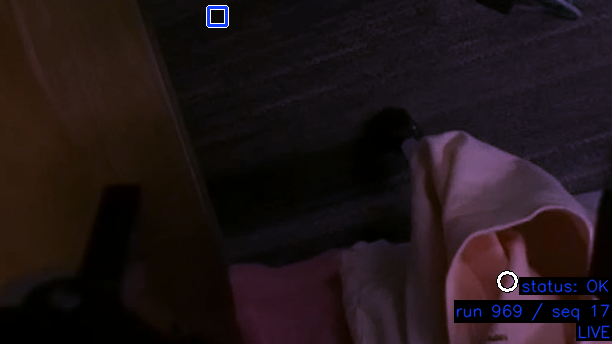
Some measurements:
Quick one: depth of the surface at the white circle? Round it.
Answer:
I'd estimate 39 centimetres.
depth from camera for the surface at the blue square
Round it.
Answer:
Roughly 147 centimetres.
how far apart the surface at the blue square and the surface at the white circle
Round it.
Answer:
approx 115 centimetres
